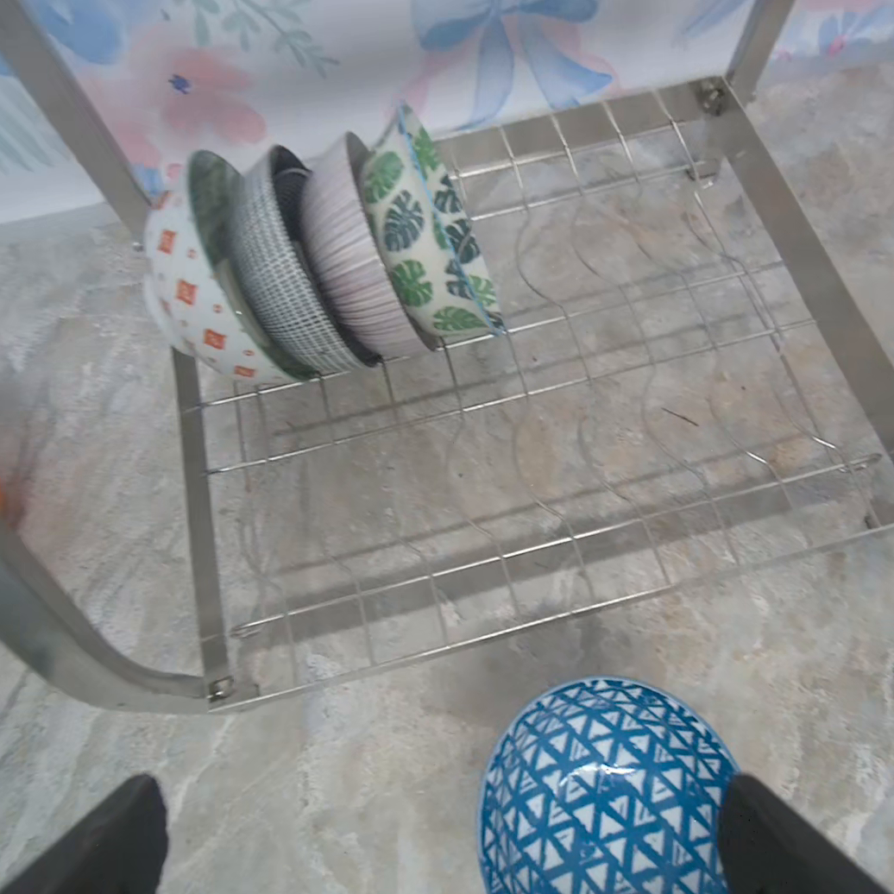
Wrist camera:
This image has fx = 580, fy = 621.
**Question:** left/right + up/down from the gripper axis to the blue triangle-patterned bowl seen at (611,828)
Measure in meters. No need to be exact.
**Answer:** The in-plane displacement from the gripper axis to the blue triangle-patterned bowl seen at (611,828) amounts to 0.08 meters to the right and 0.18 meters down.

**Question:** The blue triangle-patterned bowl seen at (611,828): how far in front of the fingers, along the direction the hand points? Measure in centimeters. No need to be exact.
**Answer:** About 12 centimeters, forward only.

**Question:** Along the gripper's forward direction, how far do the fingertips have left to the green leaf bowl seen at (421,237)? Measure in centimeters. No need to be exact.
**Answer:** The green leaf bowl seen at (421,237): 23 centimeters.

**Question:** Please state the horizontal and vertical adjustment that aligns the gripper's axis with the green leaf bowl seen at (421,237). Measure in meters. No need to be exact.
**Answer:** To line the gripper up with the green leaf bowl seen at (421,237) in its own frame, it should move 0.01 meters to the left and 0.06 meters up.

